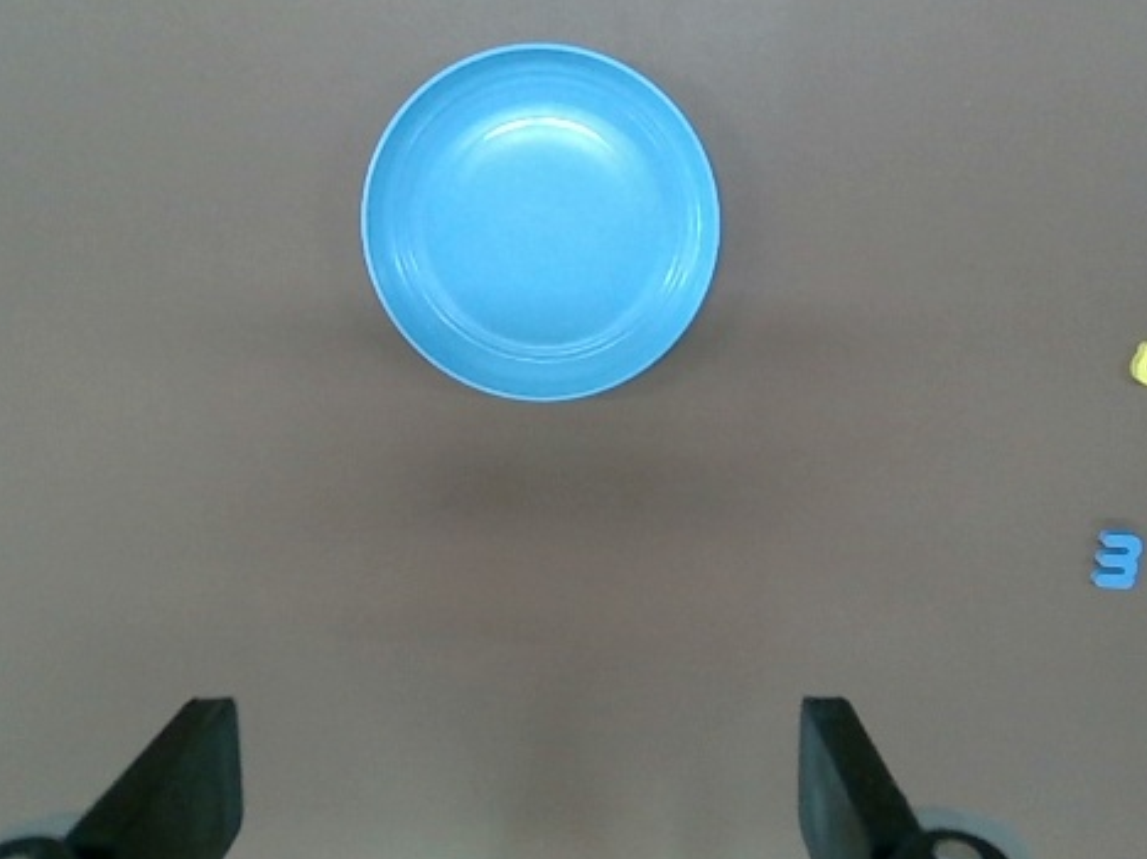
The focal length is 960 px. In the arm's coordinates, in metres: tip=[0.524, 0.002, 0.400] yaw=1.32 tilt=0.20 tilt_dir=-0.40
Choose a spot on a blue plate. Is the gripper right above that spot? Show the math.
Blue plate: pixel (539, 222)
Spot straight below the gripper: (584, 274)
Offset right in the picture ~ -0.025 m
Offset up in the picture ~ 0.030 m
Picture right, in the arm's axes = (cos(yaw), sin(yaw)) = (cos(1.32), sin(1.32)) = (0.248, 0.969)
Picture up, in the arm's axes = (-sin(yaw), cos(yaw)) = (-0.969, 0.248)
Move = offset right * picture right + offset up * picture up = -0.025 * (0.248, 0.969) + 0.030 * (-0.969, 0.248) = (-0.035, -0.017) m
New position = tip + move = (0.524, 0.002) + (-0.035, -0.017) = (0.489, -0.015) m
Length of the move = sqrt((-0.035)**2 + (-0.017)**2) = 0.039 m
Lined up (within 0.02 m)? 0.039 >= 0.02, so no
